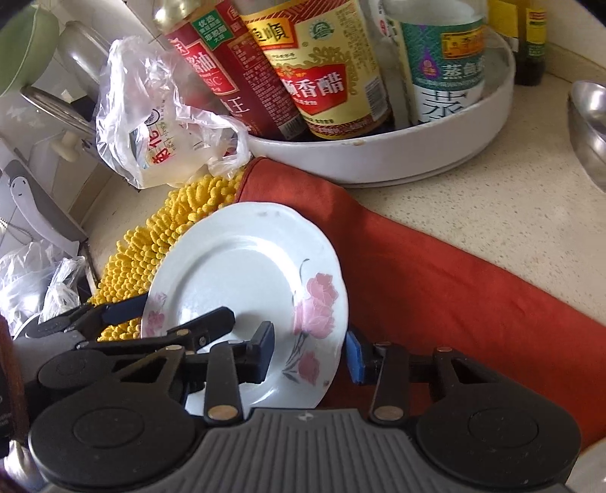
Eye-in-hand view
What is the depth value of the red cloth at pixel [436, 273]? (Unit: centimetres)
It's 16.1 centimetres away.
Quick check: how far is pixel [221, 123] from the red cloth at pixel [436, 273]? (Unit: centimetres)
About 16.1 centimetres apart.
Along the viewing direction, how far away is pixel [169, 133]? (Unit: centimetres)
20.8 centimetres from the camera.
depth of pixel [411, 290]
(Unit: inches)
6.4 inches.
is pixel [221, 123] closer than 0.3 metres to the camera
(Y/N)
Y
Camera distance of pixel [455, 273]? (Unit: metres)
Around 0.157 metres.
